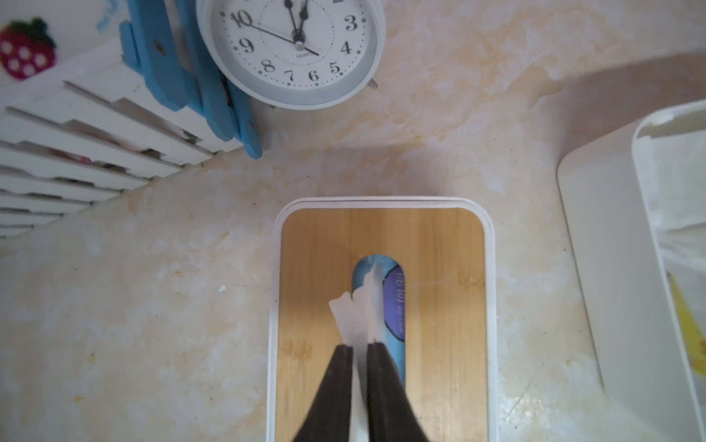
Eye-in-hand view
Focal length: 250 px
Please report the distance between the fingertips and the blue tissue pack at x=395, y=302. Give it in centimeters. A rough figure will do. Approx. 4 cm
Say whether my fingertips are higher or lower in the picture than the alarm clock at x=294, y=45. Lower
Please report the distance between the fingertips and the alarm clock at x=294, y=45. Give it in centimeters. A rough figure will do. Approx. 17 cm
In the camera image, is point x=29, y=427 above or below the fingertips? Below
